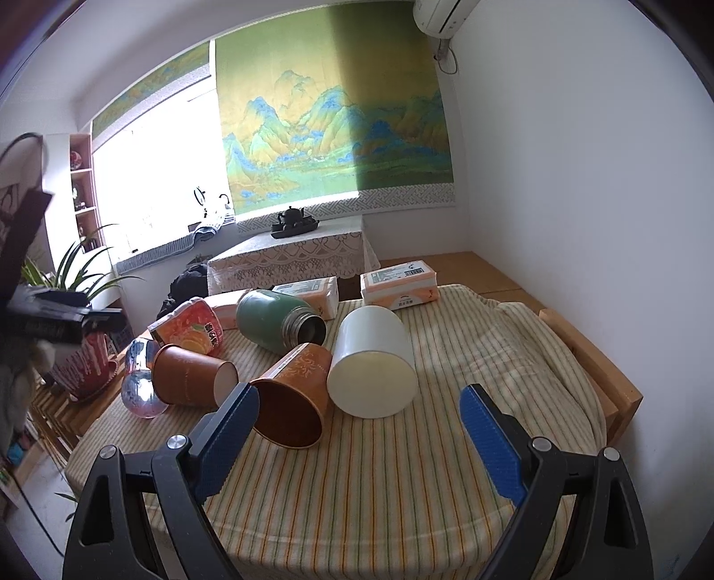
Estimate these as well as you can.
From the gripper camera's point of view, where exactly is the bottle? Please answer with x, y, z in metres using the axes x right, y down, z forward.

(-0.261, 0.085, 0.245)

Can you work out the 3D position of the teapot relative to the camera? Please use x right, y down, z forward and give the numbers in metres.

(-0.328, -0.441, 1.301)

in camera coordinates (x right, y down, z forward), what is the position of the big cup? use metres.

(0.011, 0.043, 0.211)

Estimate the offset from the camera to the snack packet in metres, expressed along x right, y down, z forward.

(-0.232, 0.033, 0.328)

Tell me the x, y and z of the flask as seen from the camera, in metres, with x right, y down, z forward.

(-0.095, 0.013, 0.312)

